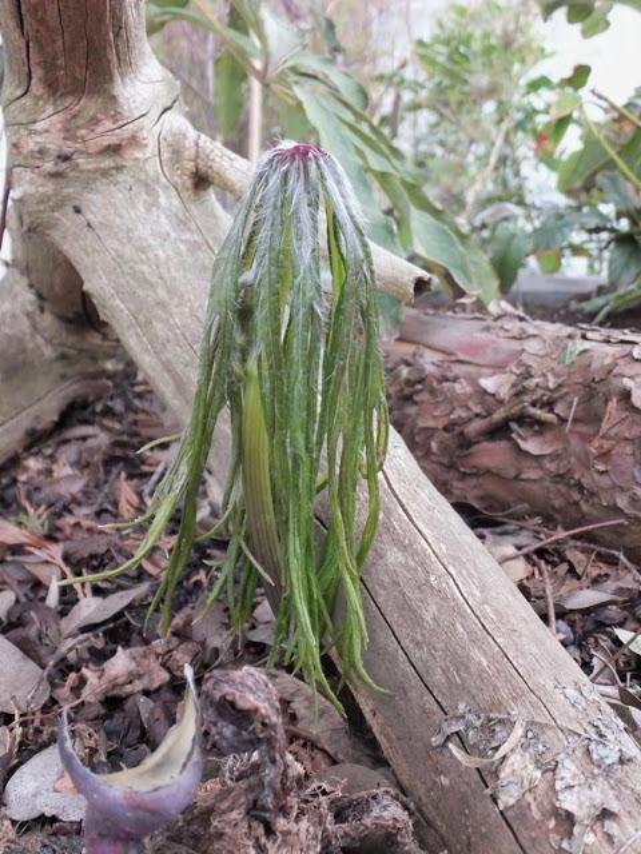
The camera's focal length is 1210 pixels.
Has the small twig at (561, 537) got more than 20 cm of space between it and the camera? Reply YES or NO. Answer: YES.
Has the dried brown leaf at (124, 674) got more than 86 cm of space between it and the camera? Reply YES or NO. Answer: NO.
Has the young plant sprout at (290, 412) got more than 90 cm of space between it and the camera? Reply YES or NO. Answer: NO.
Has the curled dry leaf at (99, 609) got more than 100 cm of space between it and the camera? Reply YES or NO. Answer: NO.
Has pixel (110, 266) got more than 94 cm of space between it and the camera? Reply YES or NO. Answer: NO.
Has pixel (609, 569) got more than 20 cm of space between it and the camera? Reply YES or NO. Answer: YES.
